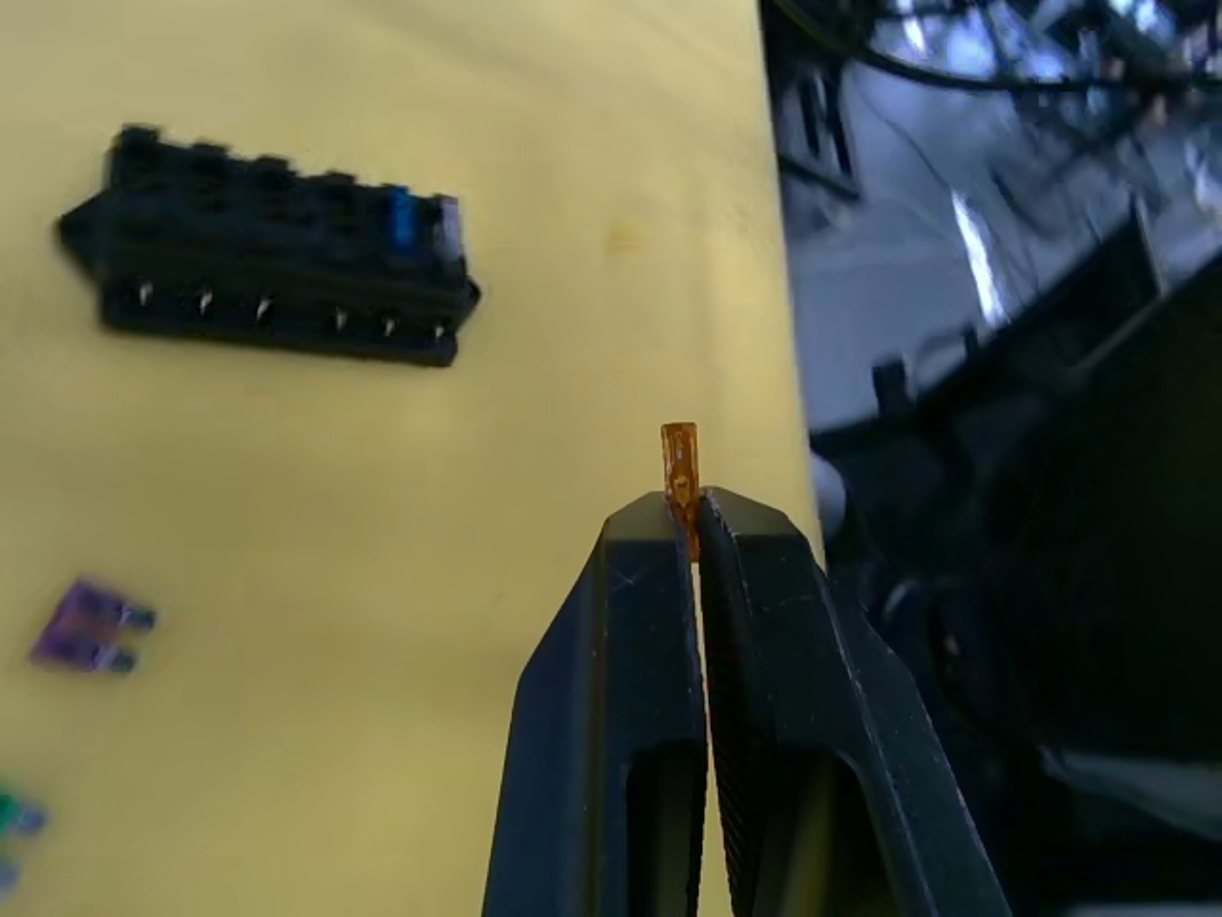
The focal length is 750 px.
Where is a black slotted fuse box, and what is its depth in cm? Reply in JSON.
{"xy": [201, 243], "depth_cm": 18.2}
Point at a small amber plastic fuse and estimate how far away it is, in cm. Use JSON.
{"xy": [680, 453], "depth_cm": 10.2}
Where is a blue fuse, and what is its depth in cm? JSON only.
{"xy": [401, 199], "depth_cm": 21.4}
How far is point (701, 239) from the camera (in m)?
0.33
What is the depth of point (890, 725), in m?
0.06
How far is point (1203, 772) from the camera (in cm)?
23.1
